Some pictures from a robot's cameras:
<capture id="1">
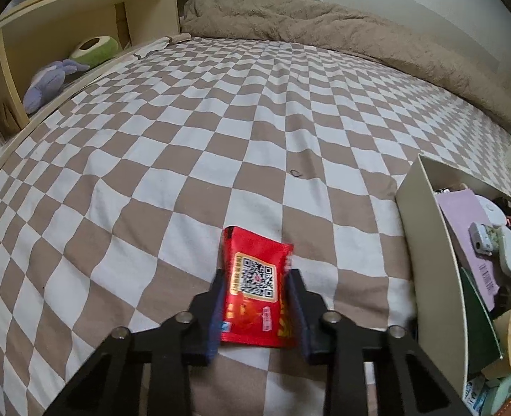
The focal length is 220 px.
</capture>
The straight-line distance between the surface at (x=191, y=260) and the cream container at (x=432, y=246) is 6.0 inches.
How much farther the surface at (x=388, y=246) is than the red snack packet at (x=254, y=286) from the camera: 1.2 inches.
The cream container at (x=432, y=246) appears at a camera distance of 4.1 inches.
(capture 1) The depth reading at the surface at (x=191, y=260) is 4.8 inches.
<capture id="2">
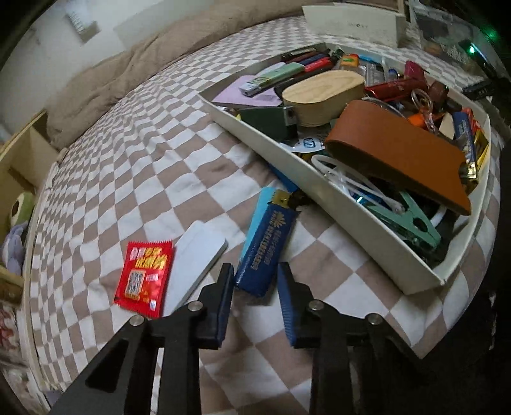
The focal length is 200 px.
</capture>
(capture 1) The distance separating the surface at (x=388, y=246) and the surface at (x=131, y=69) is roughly 22.5 inches.
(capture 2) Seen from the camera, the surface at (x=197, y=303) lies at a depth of 3.1 inches.
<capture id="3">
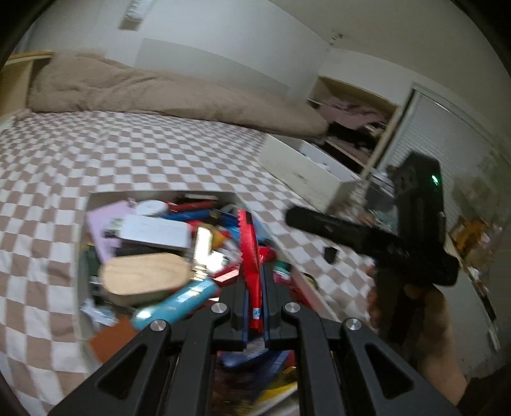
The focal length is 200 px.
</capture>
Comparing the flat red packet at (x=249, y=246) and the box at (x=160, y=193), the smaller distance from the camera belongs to the flat red packet.
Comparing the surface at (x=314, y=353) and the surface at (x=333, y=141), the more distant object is the surface at (x=333, y=141).
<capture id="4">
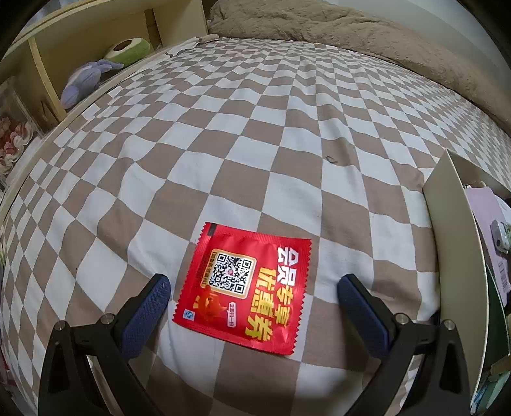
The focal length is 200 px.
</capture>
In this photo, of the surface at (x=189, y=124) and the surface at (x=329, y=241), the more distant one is the surface at (x=189, y=124).
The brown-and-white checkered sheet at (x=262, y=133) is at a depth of 6.9 inches.
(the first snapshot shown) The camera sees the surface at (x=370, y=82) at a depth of 14.5 inches.
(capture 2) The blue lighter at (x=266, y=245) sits 4.8 inches from the camera.
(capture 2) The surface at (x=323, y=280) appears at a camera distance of 4.5 inches.
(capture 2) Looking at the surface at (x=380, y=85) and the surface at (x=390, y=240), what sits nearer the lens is the surface at (x=390, y=240).
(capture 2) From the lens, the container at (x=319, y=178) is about 4.2 inches away.
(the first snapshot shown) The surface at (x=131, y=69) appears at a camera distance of 14.6 inches.
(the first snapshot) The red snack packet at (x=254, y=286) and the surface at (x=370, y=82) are 18.8 inches apart.
